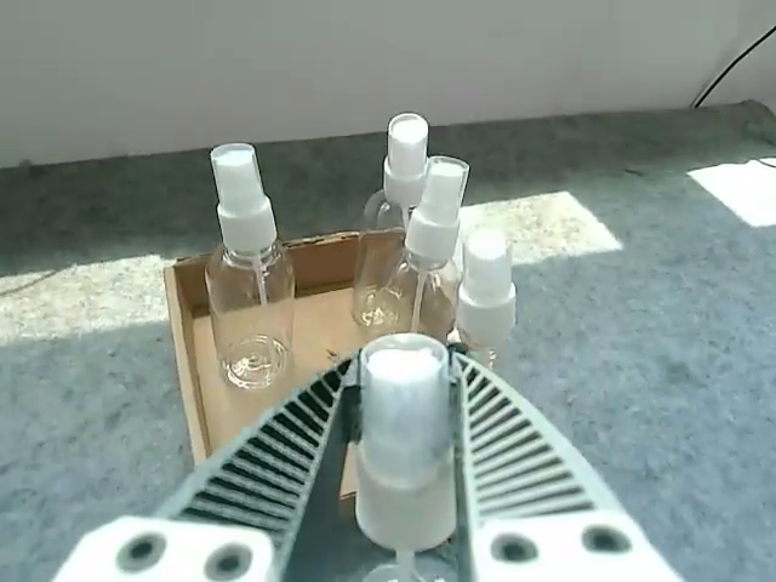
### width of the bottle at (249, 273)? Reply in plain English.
0.037 metres

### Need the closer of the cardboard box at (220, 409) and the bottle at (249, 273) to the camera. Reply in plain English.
The bottle sits closer.

